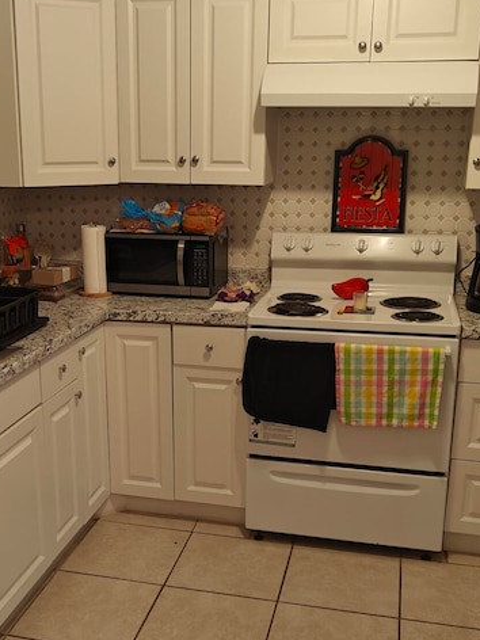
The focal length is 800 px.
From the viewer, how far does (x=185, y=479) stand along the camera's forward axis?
3.33m

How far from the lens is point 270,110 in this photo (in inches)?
133

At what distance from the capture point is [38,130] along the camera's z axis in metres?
3.15

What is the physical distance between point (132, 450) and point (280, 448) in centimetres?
65

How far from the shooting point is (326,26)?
312 cm

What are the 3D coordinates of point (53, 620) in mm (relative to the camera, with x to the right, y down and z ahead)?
(-644, 1039, 2681)

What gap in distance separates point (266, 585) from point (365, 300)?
1.17 metres

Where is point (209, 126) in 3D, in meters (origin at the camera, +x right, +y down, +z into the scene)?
(-0.13, -0.78, 3.28)

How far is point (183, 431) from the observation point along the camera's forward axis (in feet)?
10.7

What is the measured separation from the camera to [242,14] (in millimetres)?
3157

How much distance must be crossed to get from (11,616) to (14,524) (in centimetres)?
39

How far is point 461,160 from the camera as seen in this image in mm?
3433

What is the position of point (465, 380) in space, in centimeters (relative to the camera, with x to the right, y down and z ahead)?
(83, 23, 300)

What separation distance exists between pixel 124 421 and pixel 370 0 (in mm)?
1903

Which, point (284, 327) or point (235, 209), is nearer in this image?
point (284, 327)

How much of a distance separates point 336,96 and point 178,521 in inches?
73.1

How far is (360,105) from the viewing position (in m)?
3.05

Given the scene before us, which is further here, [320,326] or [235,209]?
[235,209]

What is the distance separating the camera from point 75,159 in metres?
3.26

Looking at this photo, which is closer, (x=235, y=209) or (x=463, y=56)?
(x=463, y=56)

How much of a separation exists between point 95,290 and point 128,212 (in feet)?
1.24
